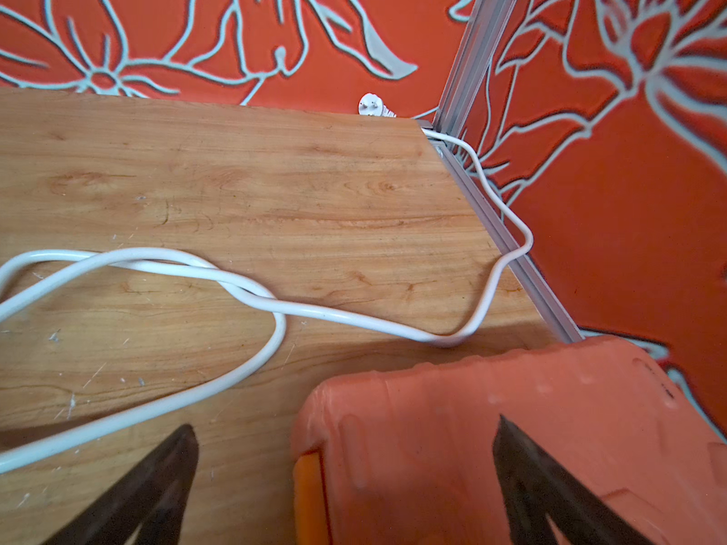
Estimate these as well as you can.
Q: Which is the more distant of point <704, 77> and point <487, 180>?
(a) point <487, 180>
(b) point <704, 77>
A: a
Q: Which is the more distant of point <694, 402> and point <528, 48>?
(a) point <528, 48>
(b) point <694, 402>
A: a
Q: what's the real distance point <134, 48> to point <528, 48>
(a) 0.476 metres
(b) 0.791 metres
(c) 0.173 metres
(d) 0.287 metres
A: a
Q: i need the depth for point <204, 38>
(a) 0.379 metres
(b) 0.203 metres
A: a
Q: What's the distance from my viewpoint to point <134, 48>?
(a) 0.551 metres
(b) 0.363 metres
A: b
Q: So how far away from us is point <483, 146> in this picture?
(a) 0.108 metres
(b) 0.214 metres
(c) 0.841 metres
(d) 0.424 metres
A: d
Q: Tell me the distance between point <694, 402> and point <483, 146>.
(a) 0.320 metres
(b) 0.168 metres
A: a
